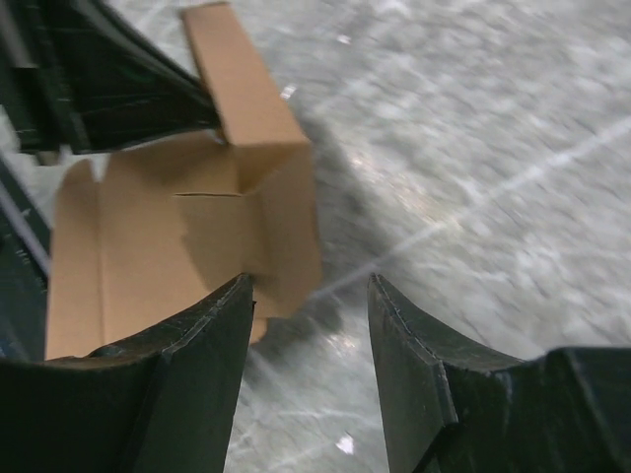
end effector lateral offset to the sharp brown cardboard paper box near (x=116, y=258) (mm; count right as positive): -104
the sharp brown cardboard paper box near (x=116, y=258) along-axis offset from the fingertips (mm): 39
